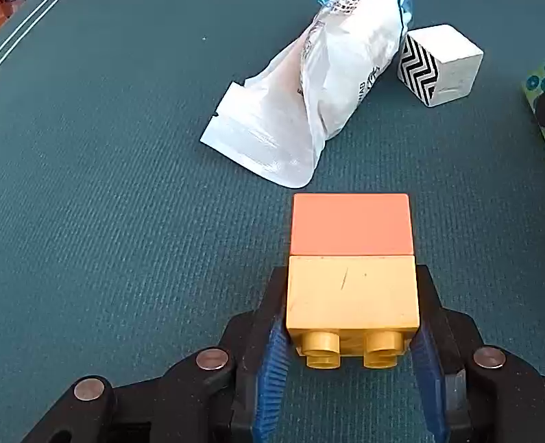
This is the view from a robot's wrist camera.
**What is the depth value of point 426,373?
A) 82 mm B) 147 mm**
A)

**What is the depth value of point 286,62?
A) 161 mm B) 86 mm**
A)

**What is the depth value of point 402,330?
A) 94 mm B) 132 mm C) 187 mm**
A)

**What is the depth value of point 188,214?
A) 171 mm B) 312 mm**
A)

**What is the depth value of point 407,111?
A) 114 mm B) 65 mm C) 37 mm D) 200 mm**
D)

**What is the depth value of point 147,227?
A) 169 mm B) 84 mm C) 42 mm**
A)

